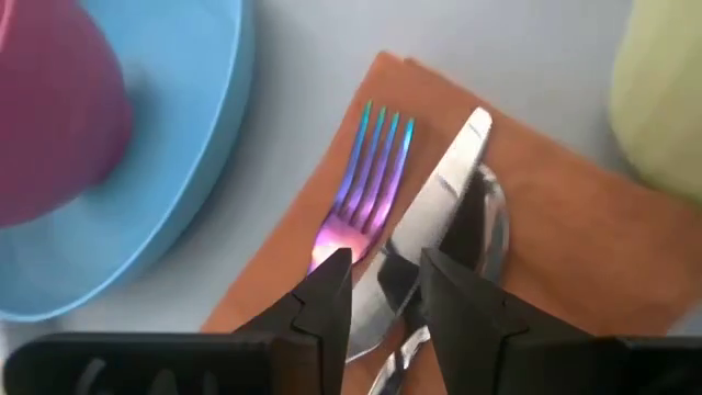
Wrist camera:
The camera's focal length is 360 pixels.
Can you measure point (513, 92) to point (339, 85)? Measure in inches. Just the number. 3.0
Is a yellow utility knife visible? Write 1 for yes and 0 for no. 0
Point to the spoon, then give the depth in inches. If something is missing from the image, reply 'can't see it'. (490, 214), 4.3 inches
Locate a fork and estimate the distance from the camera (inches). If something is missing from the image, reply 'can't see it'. (362, 188), 5.4 inches
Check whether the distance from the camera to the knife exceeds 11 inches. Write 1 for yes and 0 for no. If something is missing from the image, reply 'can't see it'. 0
